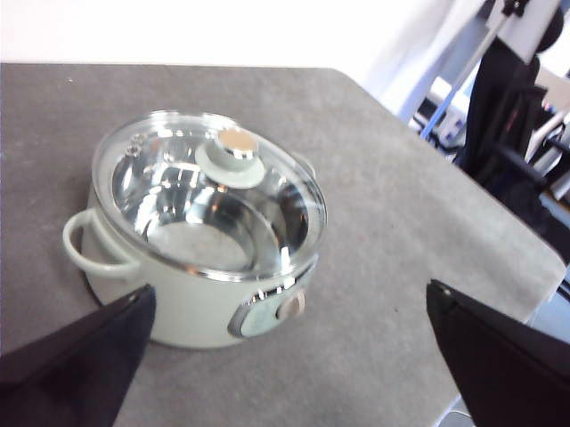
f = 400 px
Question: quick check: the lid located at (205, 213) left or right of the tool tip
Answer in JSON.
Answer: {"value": "left"}

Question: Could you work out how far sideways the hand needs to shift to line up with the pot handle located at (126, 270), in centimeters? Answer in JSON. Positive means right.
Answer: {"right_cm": -13.6}

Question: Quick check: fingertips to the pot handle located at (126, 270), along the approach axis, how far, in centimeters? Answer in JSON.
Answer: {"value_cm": 18.1}

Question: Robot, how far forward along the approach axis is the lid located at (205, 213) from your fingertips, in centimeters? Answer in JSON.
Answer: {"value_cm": 39.0}

